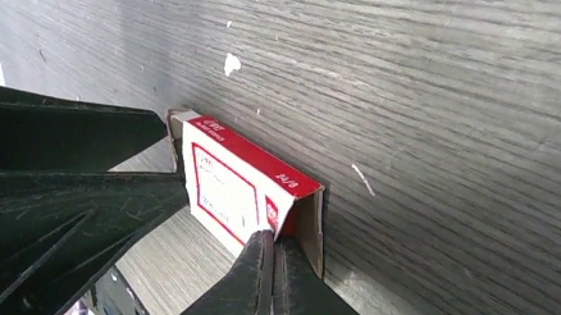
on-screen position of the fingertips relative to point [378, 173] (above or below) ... below
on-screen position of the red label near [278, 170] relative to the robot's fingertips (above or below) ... above
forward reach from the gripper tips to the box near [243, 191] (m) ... 0.015
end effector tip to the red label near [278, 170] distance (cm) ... 2.2
